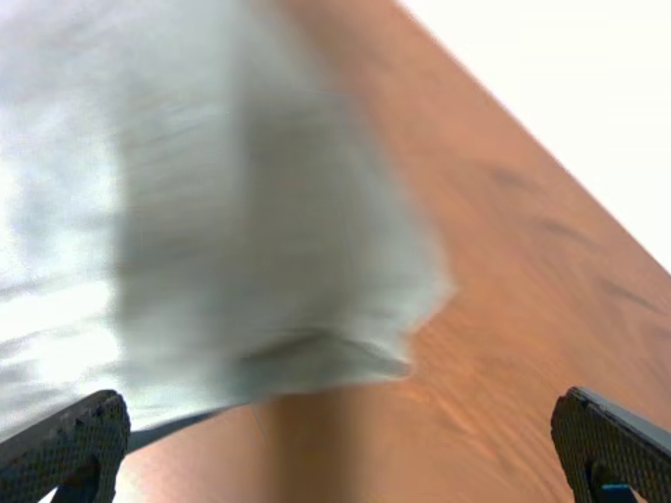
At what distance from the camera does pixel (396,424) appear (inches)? 15.7in.
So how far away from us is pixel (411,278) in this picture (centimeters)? 43.3cm.
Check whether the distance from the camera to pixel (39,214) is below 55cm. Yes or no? Yes.
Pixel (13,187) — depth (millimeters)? 318mm.
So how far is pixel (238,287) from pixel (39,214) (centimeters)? 14.9cm.
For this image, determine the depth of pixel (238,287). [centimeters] 36.8cm.
